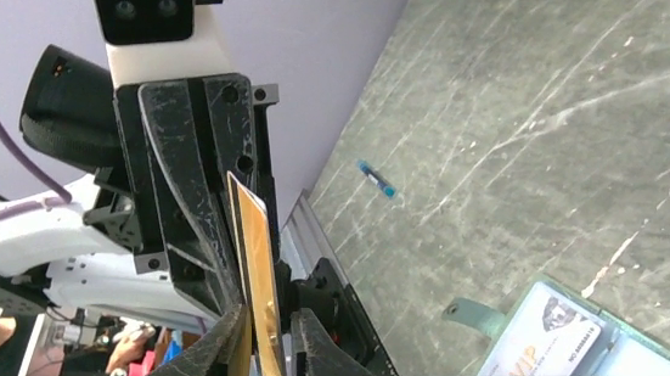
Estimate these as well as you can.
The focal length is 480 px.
[request] By how much should the gripper move forward to bring its tips level with the white VIP credit card seen at (550,334)? (in m) Number only.
[reply] 0.077
[request] Left or right: which way must the jaws travel to line up with the white VIP credit card seen at (550,334)?
[reply] right
